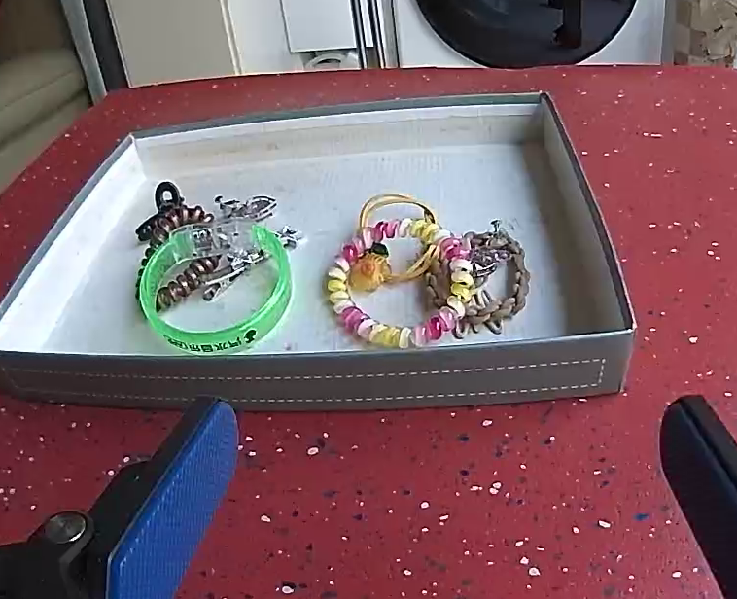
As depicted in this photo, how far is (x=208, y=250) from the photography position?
0.978ft

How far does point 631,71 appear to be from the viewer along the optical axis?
17.33 inches

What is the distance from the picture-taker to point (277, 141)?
0.385 m

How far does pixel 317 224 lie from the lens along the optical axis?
0.329 meters

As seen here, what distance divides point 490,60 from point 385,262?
3.601 ft

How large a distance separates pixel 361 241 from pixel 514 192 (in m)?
0.100

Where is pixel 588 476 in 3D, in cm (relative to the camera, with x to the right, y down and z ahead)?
(7.6, 6.5, 19.7)

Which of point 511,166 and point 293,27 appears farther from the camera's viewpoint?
point 293,27

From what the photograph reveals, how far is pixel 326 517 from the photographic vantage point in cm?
20.3

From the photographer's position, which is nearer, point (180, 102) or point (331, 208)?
point (331, 208)

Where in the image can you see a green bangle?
[215,296]

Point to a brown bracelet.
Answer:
(492, 291)

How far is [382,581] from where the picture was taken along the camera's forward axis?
18.3 centimetres

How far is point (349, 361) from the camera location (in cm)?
21.3

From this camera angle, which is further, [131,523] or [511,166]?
[511,166]

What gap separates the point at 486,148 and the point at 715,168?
0.149m

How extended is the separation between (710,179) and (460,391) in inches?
8.76

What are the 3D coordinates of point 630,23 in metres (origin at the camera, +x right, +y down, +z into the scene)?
(0.553, -0.589, 1.097)

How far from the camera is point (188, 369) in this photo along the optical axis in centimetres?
22.6
